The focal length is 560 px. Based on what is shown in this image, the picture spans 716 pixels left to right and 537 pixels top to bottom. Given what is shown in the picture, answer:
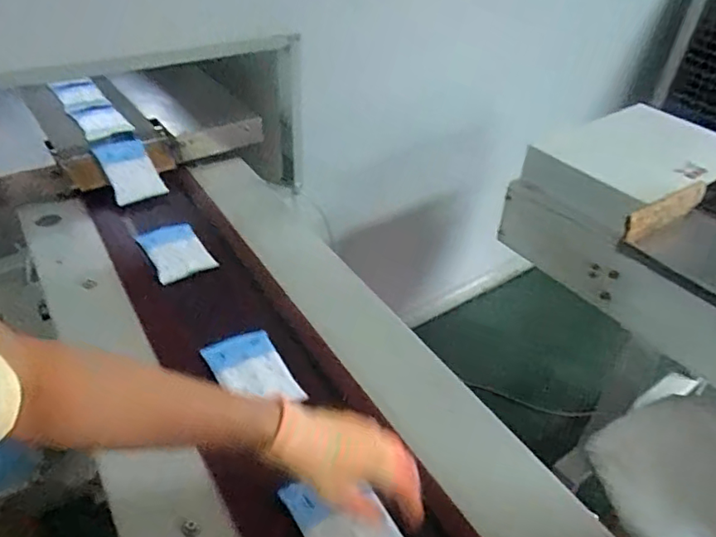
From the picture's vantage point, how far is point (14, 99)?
1.009 meters

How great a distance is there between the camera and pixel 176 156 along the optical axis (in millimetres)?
1033

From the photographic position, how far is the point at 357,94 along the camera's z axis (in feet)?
5.631

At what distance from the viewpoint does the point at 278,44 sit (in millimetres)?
1015

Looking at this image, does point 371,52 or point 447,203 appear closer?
point 371,52

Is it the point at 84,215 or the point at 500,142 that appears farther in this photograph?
the point at 500,142

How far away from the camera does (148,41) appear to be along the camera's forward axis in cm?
87.0

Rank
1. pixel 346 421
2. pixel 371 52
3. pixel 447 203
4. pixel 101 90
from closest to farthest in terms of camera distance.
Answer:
pixel 346 421 → pixel 101 90 → pixel 371 52 → pixel 447 203

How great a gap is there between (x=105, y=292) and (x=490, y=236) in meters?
1.375

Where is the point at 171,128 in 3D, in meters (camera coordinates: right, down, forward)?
(-0.358, -0.268, 1.073)

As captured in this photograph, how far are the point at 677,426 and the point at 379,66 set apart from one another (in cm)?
116.8

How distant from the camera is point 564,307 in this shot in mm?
1843

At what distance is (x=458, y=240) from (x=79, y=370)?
1.656m

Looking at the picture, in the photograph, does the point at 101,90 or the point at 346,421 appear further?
the point at 101,90

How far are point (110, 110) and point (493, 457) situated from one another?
2.995 ft

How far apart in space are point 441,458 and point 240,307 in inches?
13.30

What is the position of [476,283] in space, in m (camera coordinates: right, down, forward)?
(0.418, 0.051, 1.981)

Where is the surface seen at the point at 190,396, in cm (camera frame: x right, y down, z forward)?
(-13.2, 10.1, 43.9)

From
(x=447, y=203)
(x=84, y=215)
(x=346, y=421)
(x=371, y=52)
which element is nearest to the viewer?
(x=346, y=421)

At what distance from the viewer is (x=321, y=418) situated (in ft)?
1.574

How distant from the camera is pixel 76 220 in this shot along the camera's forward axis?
927 millimetres

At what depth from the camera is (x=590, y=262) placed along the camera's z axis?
1.105 meters

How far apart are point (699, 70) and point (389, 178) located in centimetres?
101.9
